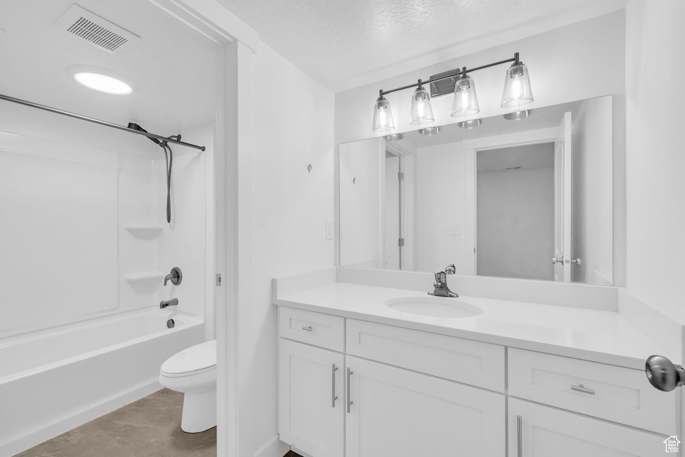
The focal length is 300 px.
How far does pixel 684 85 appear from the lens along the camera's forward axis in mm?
822

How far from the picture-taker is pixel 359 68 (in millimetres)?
1818

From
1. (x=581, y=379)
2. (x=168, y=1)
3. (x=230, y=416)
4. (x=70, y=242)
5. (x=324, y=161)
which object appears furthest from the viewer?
(x=70, y=242)

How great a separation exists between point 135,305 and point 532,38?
366 cm

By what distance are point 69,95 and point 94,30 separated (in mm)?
1004

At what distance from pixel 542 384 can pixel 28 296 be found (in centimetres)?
324

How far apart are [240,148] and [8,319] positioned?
2279 millimetres

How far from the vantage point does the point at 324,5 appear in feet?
4.28

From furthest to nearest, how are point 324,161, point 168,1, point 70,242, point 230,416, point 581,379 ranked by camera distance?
point 70,242
point 324,161
point 230,416
point 168,1
point 581,379

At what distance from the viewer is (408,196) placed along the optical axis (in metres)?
1.90

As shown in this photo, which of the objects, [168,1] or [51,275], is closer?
[168,1]

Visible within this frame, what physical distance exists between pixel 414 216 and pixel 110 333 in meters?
2.82

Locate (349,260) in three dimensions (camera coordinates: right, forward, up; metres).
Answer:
(0.05, 2.07, -0.23)

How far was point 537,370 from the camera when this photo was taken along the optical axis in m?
0.99

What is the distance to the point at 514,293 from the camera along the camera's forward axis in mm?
1533

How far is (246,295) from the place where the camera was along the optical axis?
143 centimetres

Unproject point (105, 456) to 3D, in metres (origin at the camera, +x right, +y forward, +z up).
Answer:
(-1.30, 1.63, -1.25)

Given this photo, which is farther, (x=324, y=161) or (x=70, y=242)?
(x=70, y=242)

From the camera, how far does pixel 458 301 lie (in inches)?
60.5

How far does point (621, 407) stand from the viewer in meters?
0.87

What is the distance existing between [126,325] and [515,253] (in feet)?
10.6

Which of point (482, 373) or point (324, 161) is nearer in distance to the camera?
point (482, 373)

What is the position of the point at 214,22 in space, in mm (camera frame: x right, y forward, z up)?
(-545, 1265, 876)
